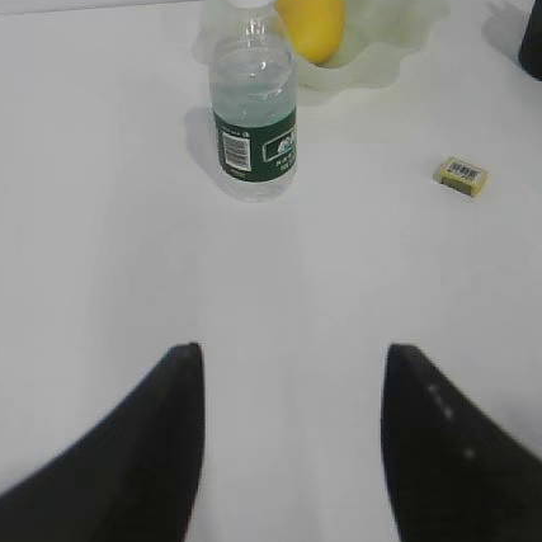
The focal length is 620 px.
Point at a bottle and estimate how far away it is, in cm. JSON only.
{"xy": [254, 70], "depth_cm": 39.4}
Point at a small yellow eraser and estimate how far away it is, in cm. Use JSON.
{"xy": [457, 174], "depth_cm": 47.6}
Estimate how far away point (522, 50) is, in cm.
57.5
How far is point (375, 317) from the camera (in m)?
0.406
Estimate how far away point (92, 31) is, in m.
0.632
